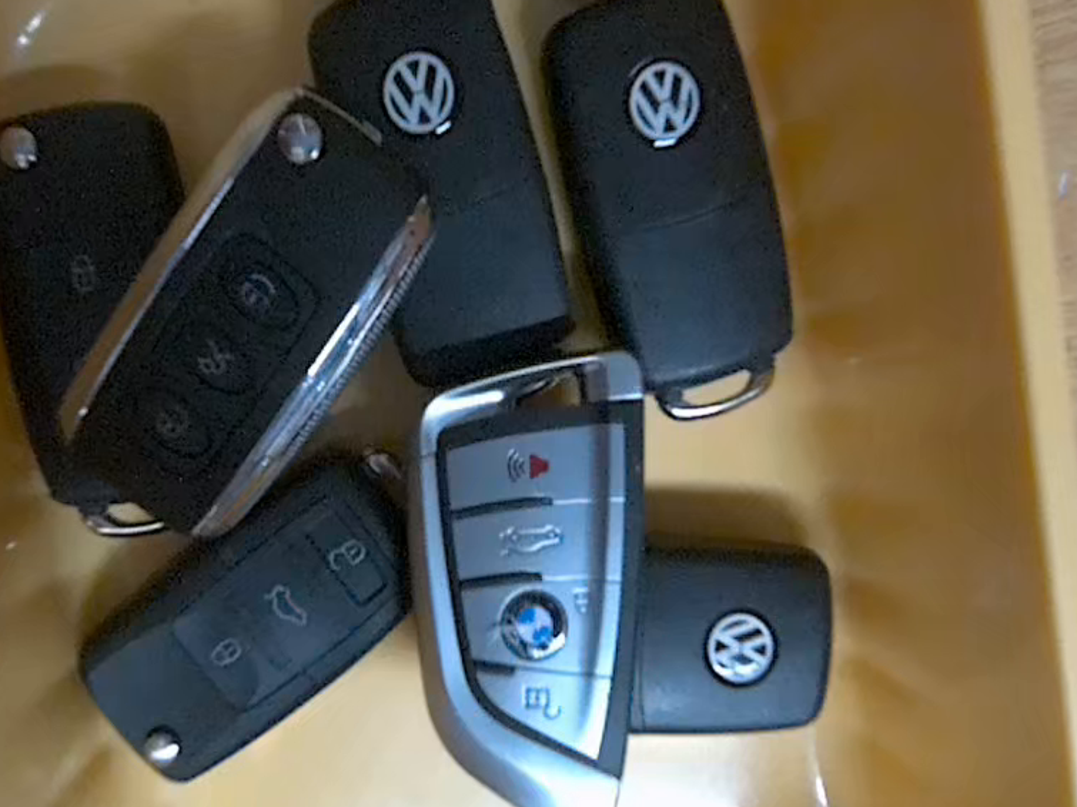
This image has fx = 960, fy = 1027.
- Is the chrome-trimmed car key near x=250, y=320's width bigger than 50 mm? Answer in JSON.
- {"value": false}
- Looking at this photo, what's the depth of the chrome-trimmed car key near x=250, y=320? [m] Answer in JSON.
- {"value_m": 0.156}
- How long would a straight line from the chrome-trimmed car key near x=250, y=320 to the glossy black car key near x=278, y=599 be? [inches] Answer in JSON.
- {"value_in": 1.9}
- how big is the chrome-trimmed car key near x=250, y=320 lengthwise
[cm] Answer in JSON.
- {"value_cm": 6.9}
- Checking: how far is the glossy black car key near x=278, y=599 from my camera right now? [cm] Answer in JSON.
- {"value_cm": 17.1}
